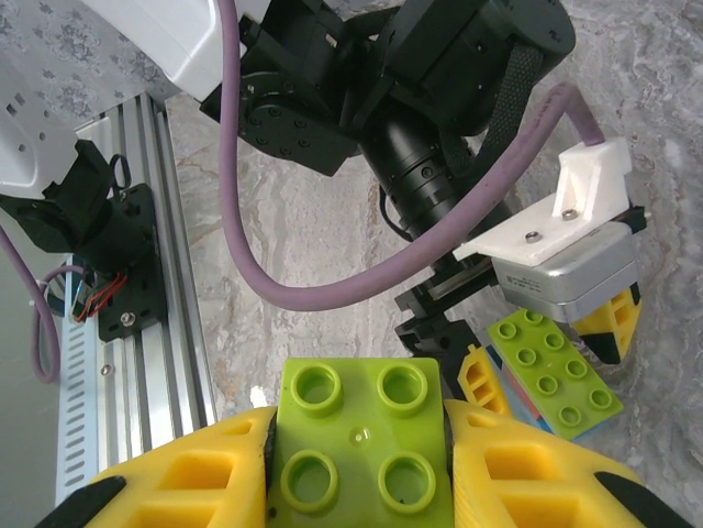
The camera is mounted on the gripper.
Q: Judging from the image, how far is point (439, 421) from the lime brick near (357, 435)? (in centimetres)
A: Close to 1.6cm.
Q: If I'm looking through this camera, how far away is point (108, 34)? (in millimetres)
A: Maybe 574mm.
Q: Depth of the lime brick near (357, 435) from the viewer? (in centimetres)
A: The camera is 8.1cm from the lime brick near (357, 435).
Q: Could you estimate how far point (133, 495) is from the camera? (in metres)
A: Roughly 0.061m from the viewpoint.
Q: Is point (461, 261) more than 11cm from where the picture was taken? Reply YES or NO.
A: YES
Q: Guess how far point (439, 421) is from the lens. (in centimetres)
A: 8.1cm, roughly.
